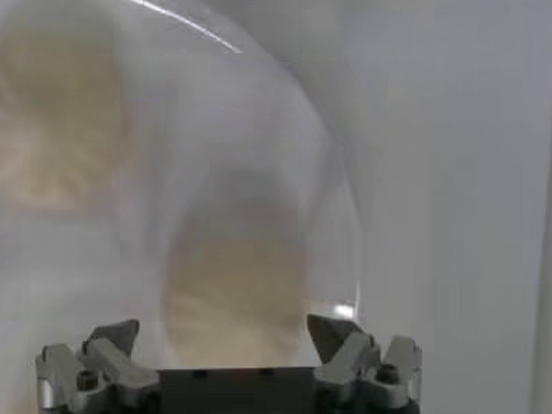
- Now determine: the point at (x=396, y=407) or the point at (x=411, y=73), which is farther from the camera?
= point at (x=411, y=73)
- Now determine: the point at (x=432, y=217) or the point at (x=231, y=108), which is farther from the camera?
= point at (x=432, y=217)
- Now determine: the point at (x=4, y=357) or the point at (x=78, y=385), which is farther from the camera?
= point at (x=4, y=357)
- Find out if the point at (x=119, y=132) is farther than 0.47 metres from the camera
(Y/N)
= N
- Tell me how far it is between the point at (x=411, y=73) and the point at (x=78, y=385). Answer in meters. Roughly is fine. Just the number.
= 0.27
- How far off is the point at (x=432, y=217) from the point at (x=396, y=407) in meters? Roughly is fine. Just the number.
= 0.19
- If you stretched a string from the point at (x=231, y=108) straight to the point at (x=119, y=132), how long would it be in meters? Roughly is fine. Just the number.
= 0.06
